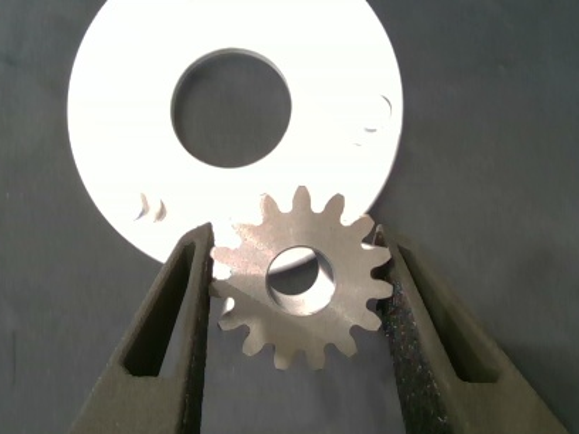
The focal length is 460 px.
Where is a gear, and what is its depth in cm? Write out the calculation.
Location: (302, 321)
Opposite edges: (298, 187), (304, 350)
Apparent span = sqrt((304 - 298)^2 + (350 - 187)^2) = 163 px
Physical span ≈ 3.6 cm
Depth = focal length * physical span / apparent span = 460 * 3.6 / 163 = 10.2 cm
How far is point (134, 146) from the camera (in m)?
0.192
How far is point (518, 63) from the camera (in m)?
0.191
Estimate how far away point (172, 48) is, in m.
0.189
